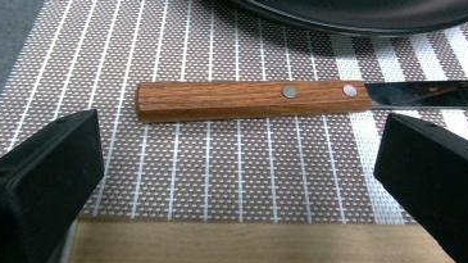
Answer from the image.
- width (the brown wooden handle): 1.5cm
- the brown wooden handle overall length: 9.6cm
